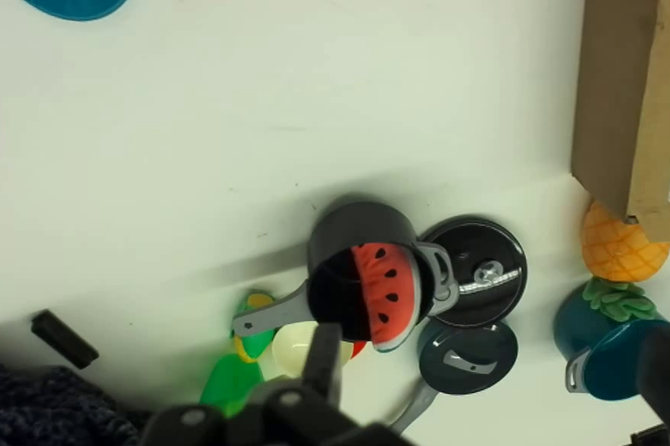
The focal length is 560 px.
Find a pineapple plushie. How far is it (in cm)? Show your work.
Position in the image: (625, 258)
Edge pixels: (582, 231), (657, 272)
Span in the image = √((657 − 582)² + (272 − 231)²) = 85 px
True span ≈ 7.8 cm
Depth = focal length × true span / span in the image = 560 × 7.8 / 85 = 51.4 cm
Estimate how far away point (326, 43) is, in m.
0.444
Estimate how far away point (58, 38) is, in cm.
41.2
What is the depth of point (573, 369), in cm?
57.3
